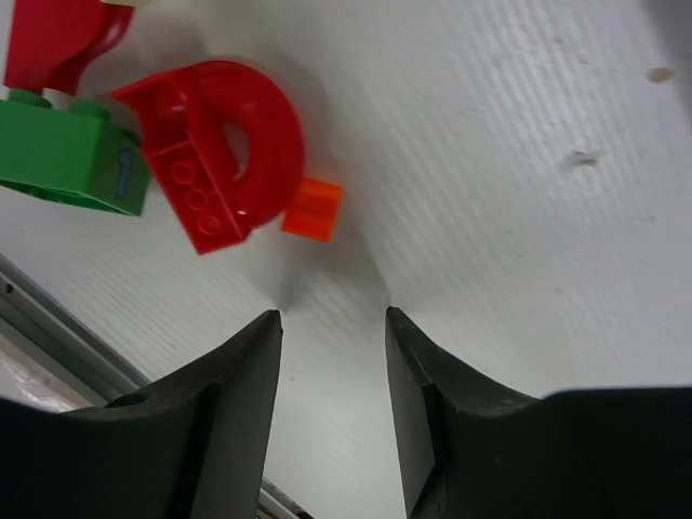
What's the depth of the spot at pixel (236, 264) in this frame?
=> approx. 0.150 m
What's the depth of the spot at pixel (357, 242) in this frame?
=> approx. 0.143 m
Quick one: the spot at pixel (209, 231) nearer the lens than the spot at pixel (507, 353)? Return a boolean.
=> true
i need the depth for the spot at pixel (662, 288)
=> approx. 0.143 m
